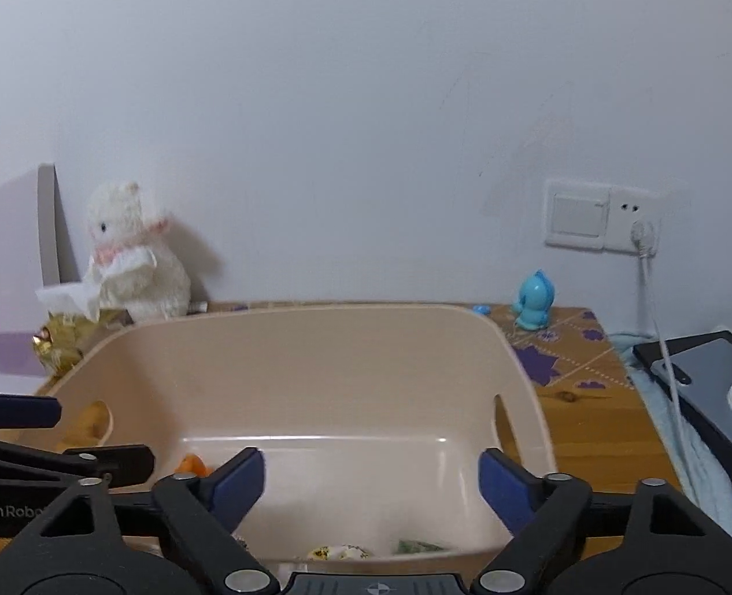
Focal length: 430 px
Q1. Which one is closer up, the spot at (548, 50) or the spot at (187, 127)?
A1. the spot at (548, 50)

Q2. Need the camera-distance difference: the spot at (193, 240) minus the spot at (627, 471).
A2. ~34.3 centimeters

Q3. What depth does the camera see the spot at (106, 68) at?
A3. ~51.8 centimeters

